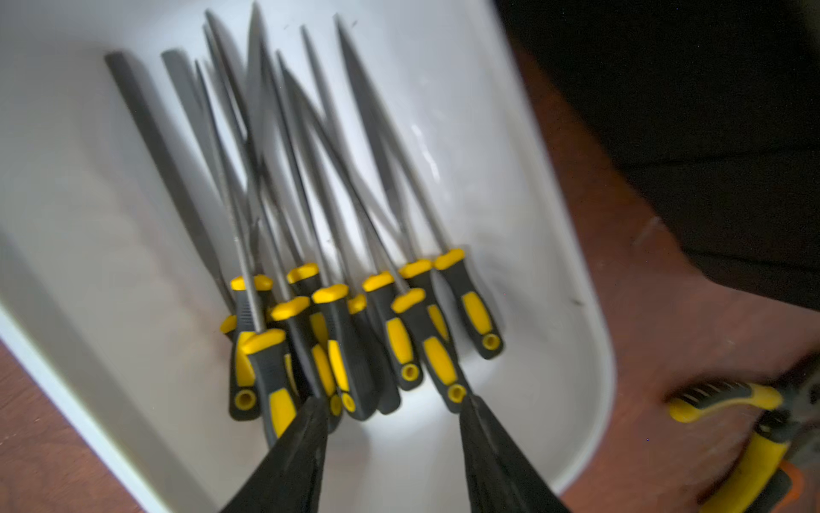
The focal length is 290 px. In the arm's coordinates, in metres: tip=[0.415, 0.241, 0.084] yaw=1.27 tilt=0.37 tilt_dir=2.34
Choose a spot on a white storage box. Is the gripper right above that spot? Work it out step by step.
White storage box: at (112, 311)
Going straight down, the gripper lands at: (383, 346)
Error right in the picture ≈ -0.102 m
Error up in the picture ≈ 0.029 m
Picture right, in the arm's axes = (cos(yaw), sin(yaw)) = (cos(1.27), sin(1.27)) = (0.296, 0.955)
Picture up, in the arm's axes = (-sin(yaw), cos(yaw)) = (-0.955, 0.296)
Move = error right × picture right + error up × picture up = -0.102 × (0.296, 0.955) + 0.029 × (-0.955, 0.296) = (-0.058, -0.089) m
Goal = tip + move = (0.415, 0.241) + (-0.058, -0.089) = (0.357, 0.152) m
Length of the move = √((-0.058)² + (-0.089)²) = 0.106 m
Lined up (within 0.02 m)? 0.106 ≥ 0.02, so no
